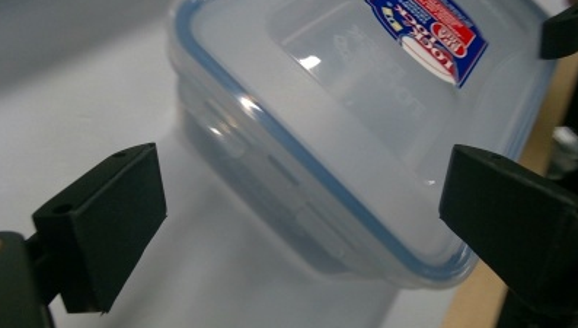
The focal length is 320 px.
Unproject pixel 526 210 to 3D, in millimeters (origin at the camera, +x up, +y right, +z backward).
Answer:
(-10, 51, -68)

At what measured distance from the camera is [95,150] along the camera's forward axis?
0.135m

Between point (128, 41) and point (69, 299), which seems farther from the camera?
point (128, 41)

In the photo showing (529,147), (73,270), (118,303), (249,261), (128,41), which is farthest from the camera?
(529,147)

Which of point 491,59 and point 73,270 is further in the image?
point 491,59

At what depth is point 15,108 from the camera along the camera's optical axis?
0.129 metres

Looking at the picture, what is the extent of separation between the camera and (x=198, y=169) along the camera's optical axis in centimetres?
14.8

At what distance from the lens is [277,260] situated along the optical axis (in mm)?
145

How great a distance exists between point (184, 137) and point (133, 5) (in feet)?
0.274

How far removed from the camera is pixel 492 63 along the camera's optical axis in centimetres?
15.5

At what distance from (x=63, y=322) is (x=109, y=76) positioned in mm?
107

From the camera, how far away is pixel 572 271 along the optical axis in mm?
63

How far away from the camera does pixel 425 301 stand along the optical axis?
0.164 meters

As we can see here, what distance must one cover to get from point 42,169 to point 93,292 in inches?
3.55

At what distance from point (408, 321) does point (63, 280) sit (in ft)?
0.497

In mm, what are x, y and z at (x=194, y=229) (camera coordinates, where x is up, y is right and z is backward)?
(-29, -41, -137)

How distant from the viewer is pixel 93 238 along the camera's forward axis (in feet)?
0.202

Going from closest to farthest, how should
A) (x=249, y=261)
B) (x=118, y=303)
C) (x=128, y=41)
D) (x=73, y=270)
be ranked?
(x=73, y=270) → (x=118, y=303) → (x=249, y=261) → (x=128, y=41)

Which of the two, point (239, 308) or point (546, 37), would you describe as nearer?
point (239, 308)

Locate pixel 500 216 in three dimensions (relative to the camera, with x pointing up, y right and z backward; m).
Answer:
(-0.012, 0.049, -0.074)

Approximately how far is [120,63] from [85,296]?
0.417 feet

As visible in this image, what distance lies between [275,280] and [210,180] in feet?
0.180

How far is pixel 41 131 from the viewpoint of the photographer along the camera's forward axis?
130 mm
